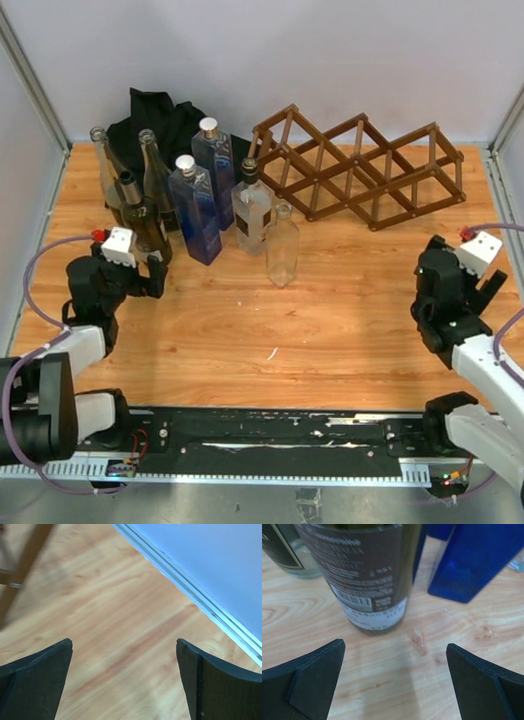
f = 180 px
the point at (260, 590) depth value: 30.2 cm
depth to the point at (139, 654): 28.8 cm
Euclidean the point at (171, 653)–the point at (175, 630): 4.4 cm
